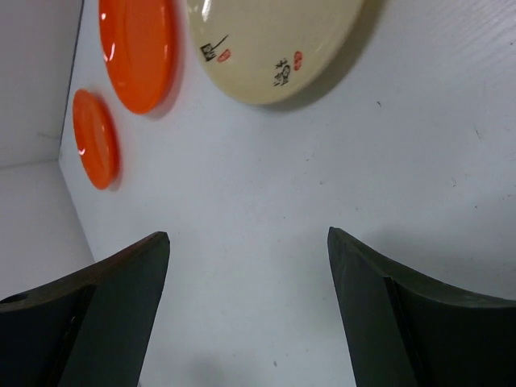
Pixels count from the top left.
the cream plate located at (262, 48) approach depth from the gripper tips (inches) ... 5.2
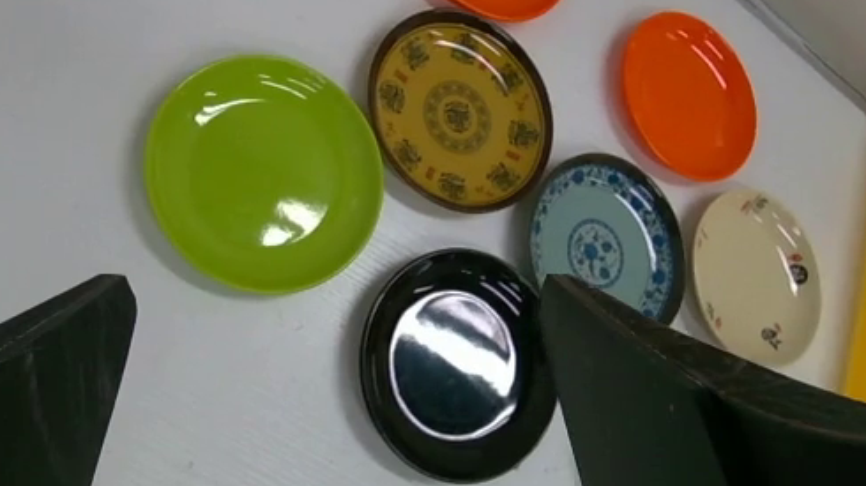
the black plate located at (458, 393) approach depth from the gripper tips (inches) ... 4.5
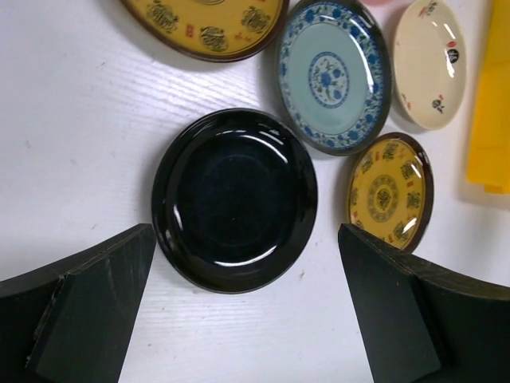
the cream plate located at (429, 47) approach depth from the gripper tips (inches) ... 12.0
